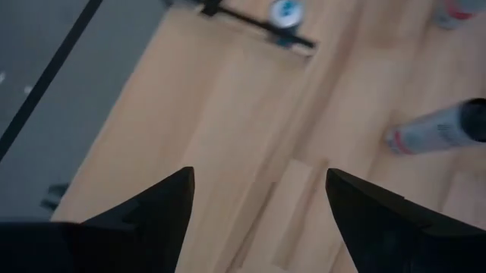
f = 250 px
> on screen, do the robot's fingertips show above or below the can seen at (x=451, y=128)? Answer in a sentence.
In the image, the robot's fingertips are below the can seen at (x=451, y=128).
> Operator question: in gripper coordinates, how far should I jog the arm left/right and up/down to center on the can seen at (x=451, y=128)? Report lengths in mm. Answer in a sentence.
You'd move 243 mm to the right and 34 mm down.
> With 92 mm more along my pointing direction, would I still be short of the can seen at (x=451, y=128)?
Yes
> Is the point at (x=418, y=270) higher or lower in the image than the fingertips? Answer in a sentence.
The point at (x=418, y=270) is lower in the image.
